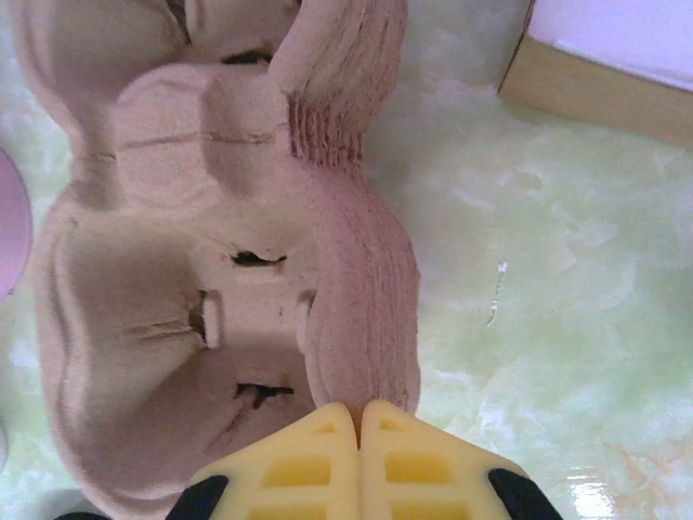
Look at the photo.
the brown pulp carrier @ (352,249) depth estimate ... 9.9 cm.
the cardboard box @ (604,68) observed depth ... 11.7 cm.
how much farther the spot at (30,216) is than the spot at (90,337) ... 10.6 cm.
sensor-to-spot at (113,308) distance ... 13.4 cm.
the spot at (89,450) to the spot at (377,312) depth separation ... 2.1 cm.
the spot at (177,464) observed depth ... 13.6 cm.
